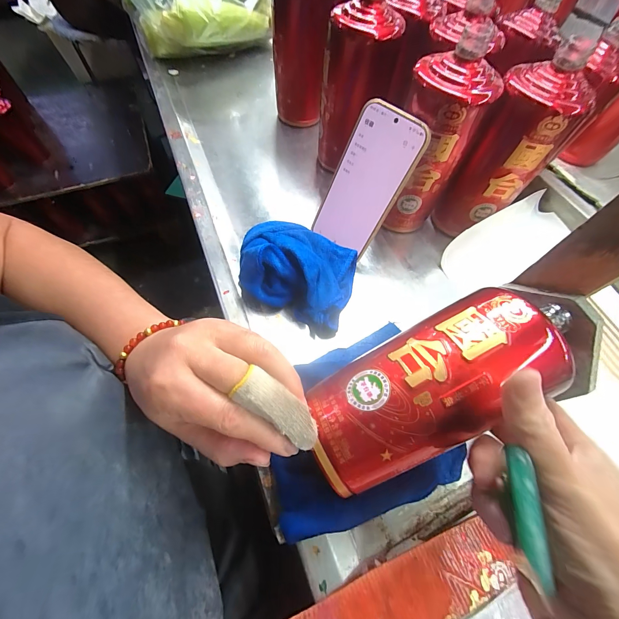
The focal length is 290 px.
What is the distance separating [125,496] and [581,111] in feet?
1.49

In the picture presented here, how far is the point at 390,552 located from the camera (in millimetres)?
232

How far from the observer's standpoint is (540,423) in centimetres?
14.1

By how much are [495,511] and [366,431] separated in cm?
8.6

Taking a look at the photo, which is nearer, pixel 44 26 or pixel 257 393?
pixel 257 393

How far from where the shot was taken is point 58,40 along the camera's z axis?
4.686 feet

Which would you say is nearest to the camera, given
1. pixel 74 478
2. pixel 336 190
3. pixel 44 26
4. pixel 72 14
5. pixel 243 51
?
pixel 74 478

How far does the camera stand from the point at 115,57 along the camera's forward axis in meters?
1.51

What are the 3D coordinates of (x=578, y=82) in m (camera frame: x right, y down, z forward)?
(0.228, -0.192, 0.246)

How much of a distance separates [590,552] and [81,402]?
10.65 inches

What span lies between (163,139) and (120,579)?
6.199 feet

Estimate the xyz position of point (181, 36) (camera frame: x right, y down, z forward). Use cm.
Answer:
(-22.8, -48.4, 51.6)

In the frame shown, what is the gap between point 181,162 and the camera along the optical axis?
42.7 cm

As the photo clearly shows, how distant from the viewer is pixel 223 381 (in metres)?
0.16

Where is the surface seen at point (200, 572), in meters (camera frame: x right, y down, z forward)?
(-0.074, 0.177, 0.195)

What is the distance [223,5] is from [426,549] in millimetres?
822

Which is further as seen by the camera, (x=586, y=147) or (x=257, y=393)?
(x=586, y=147)

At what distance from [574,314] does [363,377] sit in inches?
5.97

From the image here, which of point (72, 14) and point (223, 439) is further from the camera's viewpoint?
point (72, 14)

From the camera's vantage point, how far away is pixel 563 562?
5.07 inches

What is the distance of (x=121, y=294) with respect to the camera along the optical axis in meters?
0.26

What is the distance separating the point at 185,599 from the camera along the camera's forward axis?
0.18m

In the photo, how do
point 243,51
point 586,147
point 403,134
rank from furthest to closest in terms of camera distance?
point 243,51 > point 586,147 > point 403,134
